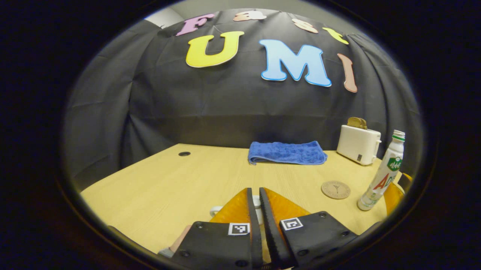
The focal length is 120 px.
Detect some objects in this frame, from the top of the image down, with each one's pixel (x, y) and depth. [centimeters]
1. blue letter M: [277, 52], 45.0 cm
2. blue towel: [311, 153], 42.4 cm

